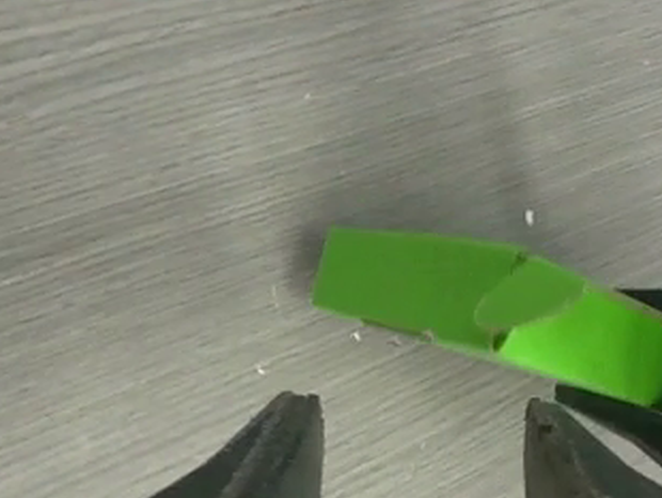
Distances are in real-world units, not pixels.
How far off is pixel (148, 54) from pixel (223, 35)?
Close to 0.022 m.
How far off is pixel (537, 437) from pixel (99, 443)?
Close to 0.161 m.
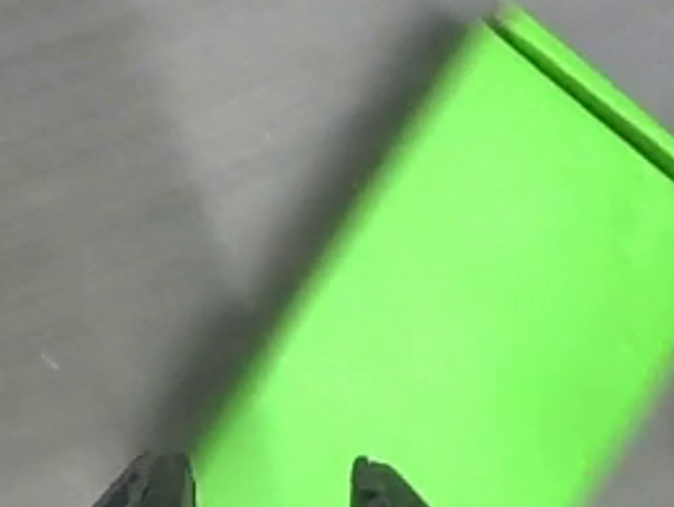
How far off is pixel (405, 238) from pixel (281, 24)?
Close to 0.054 m.
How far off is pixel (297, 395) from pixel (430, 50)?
Close to 0.083 m.
